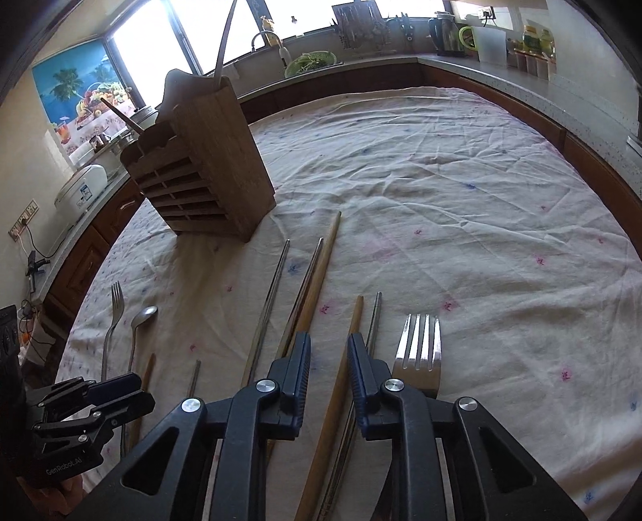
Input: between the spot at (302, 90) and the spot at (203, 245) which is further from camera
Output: The spot at (302, 90)
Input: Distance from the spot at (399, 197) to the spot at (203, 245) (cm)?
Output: About 20.0 cm
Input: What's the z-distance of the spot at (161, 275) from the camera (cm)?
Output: About 23.3 cm
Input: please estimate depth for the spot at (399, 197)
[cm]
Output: About 19.8 cm
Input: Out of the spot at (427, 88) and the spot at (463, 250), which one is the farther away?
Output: The spot at (427, 88)
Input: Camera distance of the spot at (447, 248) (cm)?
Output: About 15.4 cm
